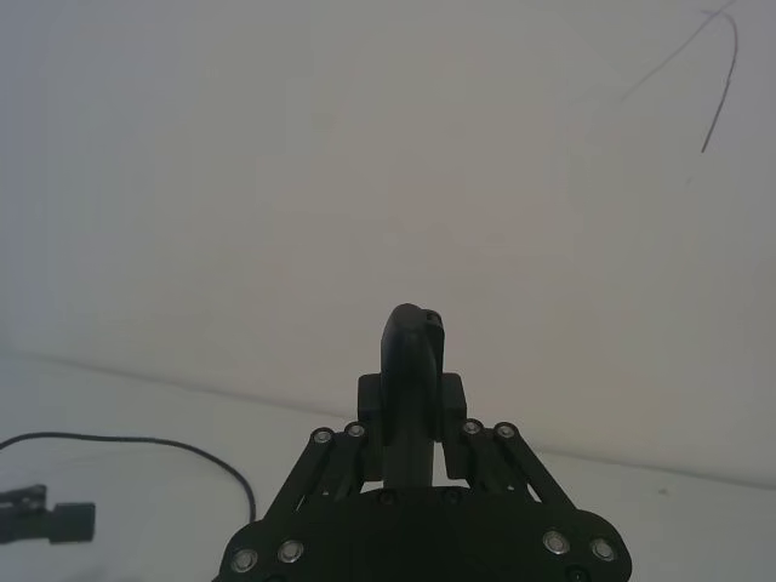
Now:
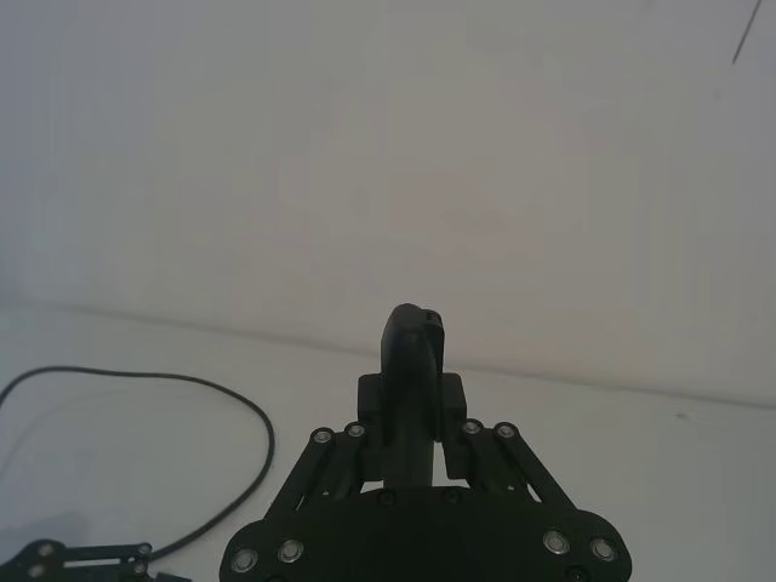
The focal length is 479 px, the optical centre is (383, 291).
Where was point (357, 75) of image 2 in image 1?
[346, 153]
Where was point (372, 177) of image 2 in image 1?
[360, 248]
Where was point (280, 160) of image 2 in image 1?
[271, 229]
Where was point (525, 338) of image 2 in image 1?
[509, 406]
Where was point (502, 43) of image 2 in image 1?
[484, 129]
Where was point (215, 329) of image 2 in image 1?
[202, 387]
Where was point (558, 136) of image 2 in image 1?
[538, 215]
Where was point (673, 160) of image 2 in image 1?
[647, 241]
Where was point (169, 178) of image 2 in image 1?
[163, 241]
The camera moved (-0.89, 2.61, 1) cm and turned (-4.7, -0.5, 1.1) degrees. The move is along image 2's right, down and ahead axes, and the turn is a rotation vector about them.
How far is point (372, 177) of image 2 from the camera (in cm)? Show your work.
Same point in image 1: (360, 248)
Lens distortion: small
Without the rotation = (360, 248) rotated by (4.7, 0.5, -1.1) degrees = (363, 208)
Shift in y = 208 − 177 = 31 px
Pixels from centre = 208 − 291 = -83 px
Depth = (focal length × move down − pixels from centre × move ahead) / shift = (479 × 2.61 − (-83) × 1) / 31 = (1250.19 − (-83)) / 31 = 1333.19 / 31 = 43.0 cm
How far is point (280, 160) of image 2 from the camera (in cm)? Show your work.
Same point in image 1: (271, 229)
Lens distortion: small
Without the rotation = (271, 229) rotated by (4.7, 0.5, -1.1) degrees = (272, 191)
Shift in y = 191 − 160 = 31 px
Pixels from centre = 191 − 291 = -100 px
Depth = (focal length × move down − pixels from centre × move ahead) / shift = (479 × 2.61 − (-100) × 1) / 31 = (1250.19 − (-100)) / 31 = 1350.19 / 31 = 43.6 cm
